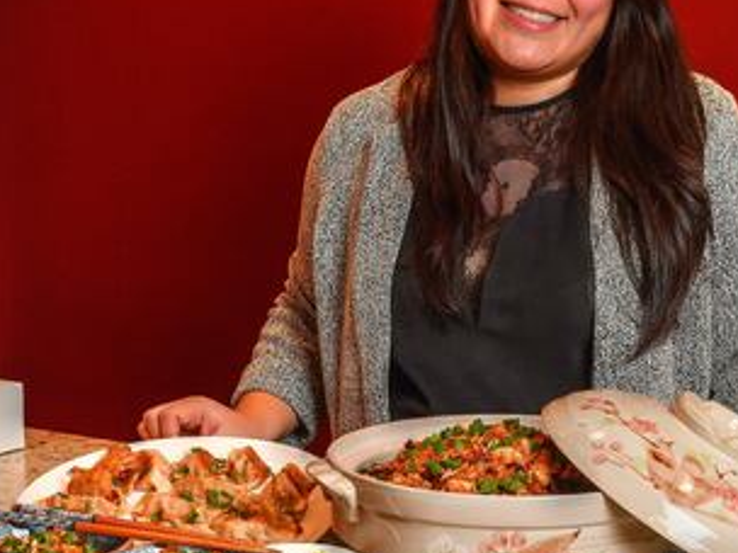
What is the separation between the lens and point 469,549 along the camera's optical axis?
1157 millimetres

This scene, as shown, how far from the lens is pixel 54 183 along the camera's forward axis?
326 cm

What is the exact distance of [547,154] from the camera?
1.81m

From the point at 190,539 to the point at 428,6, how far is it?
1728 mm

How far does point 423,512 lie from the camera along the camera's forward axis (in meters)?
1.16

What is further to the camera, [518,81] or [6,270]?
[6,270]

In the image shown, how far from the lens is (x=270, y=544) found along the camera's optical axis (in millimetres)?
1244

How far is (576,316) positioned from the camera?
1.75 meters

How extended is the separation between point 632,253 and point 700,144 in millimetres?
171

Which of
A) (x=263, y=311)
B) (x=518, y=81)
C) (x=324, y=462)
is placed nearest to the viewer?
(x=324, y=462)

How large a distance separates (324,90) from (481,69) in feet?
3.28

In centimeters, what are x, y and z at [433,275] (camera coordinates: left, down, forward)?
(-8, 0, 179)

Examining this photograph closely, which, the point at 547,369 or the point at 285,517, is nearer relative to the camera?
the point at 285,517

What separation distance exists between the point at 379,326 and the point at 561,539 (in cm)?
71

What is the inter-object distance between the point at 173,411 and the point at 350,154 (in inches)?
18.5

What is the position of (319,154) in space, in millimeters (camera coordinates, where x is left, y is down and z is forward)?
(70, -174, 1984)

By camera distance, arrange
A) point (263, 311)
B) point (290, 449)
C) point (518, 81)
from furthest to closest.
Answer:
point (263, 311)
point (518, 81)
point (290, 449)

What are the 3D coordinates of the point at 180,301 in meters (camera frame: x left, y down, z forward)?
(0.42, 0.06, 3.10)

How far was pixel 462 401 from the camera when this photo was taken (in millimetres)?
1801

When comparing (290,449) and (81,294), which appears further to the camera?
(81,294)

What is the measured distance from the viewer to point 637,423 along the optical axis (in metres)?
1.16

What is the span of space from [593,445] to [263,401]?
82 centimetres

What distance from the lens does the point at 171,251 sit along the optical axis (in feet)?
10.1
